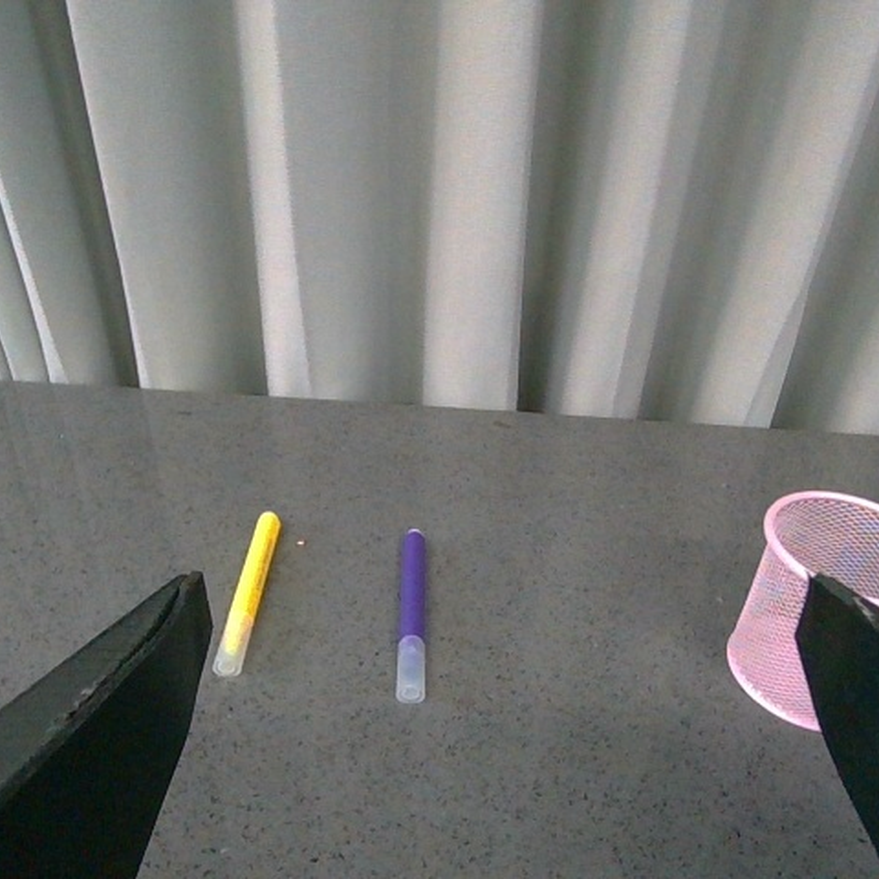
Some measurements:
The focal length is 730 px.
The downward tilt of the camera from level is 30°.
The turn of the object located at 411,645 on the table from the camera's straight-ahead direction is 3°.
